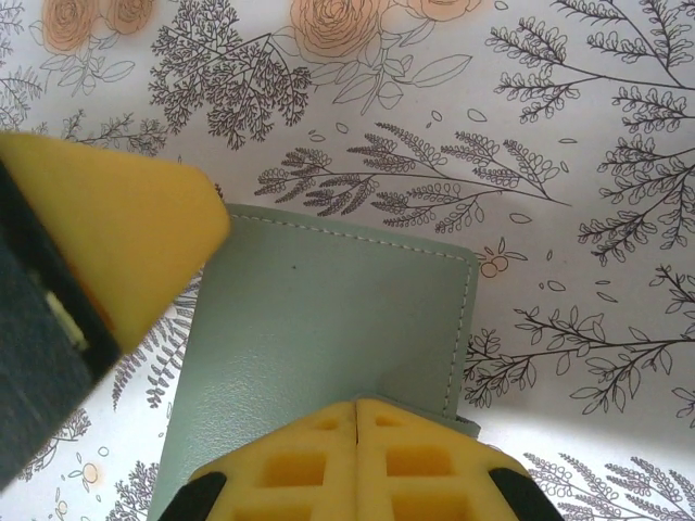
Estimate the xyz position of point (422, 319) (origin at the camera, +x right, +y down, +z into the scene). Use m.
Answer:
(0.018, 0.015, 0.107)

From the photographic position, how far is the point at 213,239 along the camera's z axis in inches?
3.11

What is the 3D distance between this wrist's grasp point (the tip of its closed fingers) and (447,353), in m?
0.029

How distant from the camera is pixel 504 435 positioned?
133 millimetres

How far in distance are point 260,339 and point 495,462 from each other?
0.210ft

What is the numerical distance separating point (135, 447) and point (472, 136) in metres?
0.190

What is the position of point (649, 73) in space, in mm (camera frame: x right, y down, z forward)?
(88, -55, 123)

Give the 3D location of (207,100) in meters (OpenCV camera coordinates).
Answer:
(-0.060, -0.067, 0.178)

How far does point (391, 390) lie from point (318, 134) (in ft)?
0.324

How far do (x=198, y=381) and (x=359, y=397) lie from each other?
0.042 meters

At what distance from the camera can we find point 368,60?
0.153m

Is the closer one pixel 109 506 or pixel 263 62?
pixel 263 62

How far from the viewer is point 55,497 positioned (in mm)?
202

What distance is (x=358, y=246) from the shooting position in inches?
4.25

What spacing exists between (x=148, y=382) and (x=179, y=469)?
8.9cm

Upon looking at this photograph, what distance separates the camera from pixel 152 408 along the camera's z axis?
0.183 metres

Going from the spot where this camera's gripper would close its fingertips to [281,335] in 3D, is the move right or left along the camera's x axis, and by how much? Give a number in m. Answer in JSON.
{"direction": "left", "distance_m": 0.019}

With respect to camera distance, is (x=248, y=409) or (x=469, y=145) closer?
(x=248, y=409)

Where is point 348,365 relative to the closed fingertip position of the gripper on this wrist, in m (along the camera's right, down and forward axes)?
(-0.002, -0.009, 0.013)

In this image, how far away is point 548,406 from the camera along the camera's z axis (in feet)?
0.424

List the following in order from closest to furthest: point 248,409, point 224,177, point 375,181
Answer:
point 248,409
point 375,181
point 224,177

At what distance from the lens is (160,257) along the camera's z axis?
2.65 inches

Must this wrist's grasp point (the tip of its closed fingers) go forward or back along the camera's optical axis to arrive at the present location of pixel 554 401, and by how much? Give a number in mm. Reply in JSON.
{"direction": "forward", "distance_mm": 36}

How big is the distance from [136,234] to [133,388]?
15.1 centimetres

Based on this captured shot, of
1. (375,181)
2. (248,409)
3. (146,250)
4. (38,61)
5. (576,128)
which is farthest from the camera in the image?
(38,61)

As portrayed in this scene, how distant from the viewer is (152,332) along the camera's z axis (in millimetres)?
184

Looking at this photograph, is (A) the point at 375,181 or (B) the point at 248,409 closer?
(B) the point at 248,409
